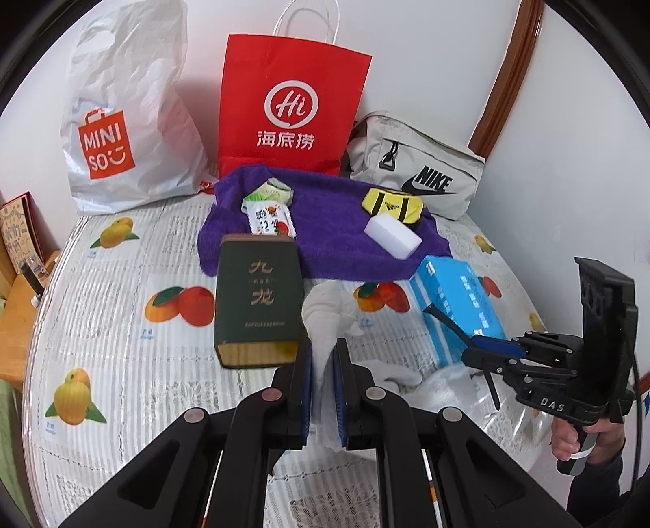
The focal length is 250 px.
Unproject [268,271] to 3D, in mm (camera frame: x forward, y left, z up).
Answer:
(220, 47, 10)

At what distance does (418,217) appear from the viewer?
393 millimetres

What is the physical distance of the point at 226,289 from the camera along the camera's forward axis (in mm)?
198

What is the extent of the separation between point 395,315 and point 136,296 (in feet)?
1.04

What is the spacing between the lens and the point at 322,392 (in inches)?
4.23

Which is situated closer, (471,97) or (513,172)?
(471,97)

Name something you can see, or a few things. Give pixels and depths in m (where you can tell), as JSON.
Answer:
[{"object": "white cotton glove", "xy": [325, 321], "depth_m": 0.126}, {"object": "white foam block", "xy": [392, 236], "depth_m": 0.357}, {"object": "fruit-print tablecloth", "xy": [102, 317]}, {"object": "stiff red paper bag", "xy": [291, 110], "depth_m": 0.325}, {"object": "dark green rectangular tin", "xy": [258, 301], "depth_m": 0.198}, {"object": "soft blue tissue pack", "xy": [457, 301], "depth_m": 0.266}]

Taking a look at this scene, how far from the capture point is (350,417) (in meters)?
0.07

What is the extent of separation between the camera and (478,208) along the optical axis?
0.67 metres

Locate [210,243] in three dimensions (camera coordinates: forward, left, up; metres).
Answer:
(0.245, 0.117, 0.041)

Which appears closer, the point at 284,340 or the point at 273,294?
the point at 284,340

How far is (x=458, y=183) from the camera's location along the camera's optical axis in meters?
0.47

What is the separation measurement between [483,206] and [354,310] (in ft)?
2.50

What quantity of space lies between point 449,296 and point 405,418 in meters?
0.24

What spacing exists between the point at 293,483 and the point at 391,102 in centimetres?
69.6

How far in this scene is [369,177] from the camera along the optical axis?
1.519ft

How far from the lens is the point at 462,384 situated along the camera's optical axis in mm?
223
